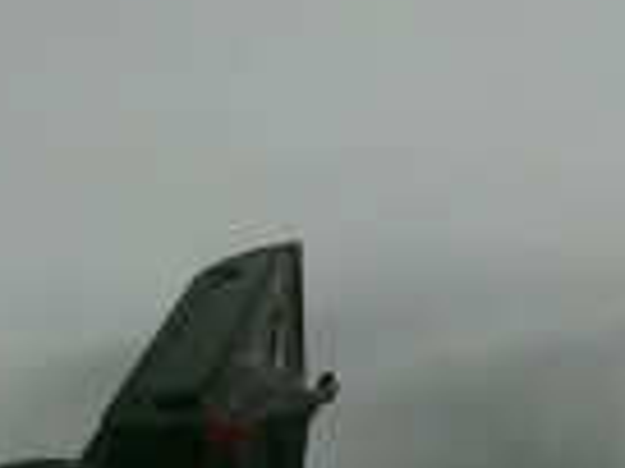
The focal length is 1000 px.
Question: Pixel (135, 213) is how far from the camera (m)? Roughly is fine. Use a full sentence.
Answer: From the viewpoint of this photo, pixel (135, 213) is 0.17 meters away.

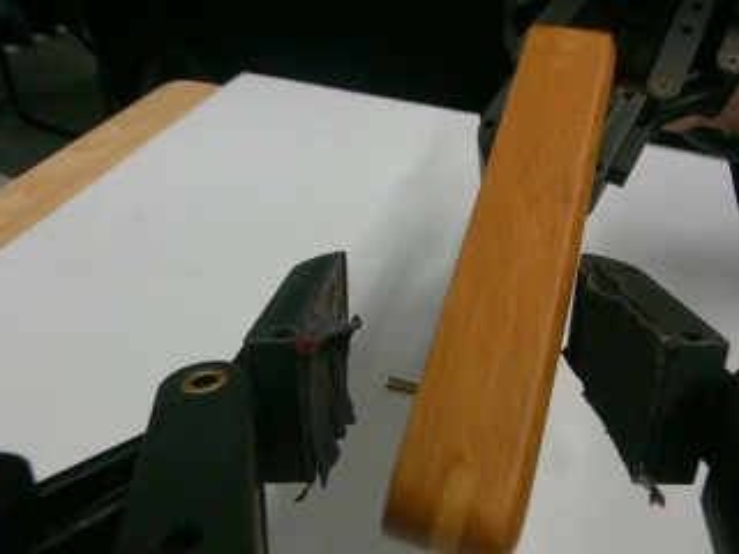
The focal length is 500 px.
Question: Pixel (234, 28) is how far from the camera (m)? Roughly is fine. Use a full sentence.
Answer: From the viewpoint of this photo, pixel (234, 28) is 1.25 meters away.

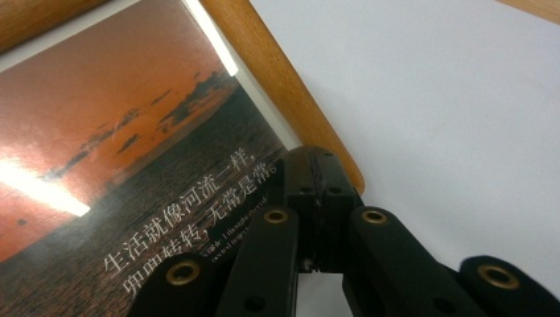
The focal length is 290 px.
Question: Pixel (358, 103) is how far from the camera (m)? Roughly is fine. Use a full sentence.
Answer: From the viewpoint of this photo, pixel (358, 103) is 0.16 meters away.

